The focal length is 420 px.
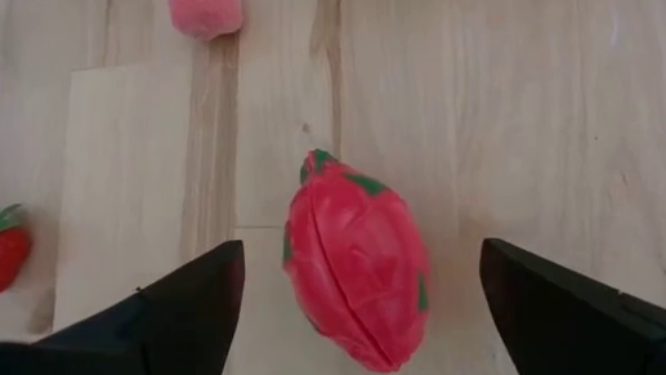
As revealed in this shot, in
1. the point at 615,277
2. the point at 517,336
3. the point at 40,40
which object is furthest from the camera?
the point at 40,40

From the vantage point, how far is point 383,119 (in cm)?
17.3

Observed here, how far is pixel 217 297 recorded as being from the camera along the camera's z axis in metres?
0.084

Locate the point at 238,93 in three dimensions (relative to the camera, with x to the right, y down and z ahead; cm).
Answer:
(-4.3, -4.3, 18.8)

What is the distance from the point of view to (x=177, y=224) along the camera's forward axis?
0.188 m

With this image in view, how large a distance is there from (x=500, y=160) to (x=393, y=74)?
5.5 centimetres

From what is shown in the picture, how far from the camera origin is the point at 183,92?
0.635ft

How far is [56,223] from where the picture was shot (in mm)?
201

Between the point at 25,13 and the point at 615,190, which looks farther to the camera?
the point at 25,13

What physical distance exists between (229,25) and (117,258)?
4.70 inches

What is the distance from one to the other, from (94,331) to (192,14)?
149 mm

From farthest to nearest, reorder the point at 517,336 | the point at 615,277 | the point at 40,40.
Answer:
the point at 40,40
the point at 615,277
the point at 517,336

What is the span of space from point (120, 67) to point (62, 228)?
85 mm

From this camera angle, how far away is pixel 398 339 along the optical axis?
129 millimetres

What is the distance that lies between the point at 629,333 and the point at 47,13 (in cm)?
27.4

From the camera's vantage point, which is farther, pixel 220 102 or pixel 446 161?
pixel 220 102

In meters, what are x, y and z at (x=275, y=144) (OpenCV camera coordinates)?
(-0.026, -0.019, 0.182)

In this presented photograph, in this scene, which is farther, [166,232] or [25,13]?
[25,13]

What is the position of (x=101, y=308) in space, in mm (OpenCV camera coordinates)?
(-109, 57, 192)

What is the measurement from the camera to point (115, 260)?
193 millimetres

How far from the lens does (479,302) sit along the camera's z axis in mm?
159

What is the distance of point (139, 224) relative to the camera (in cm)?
19.2

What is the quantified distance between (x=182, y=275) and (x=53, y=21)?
20.7 centimetres
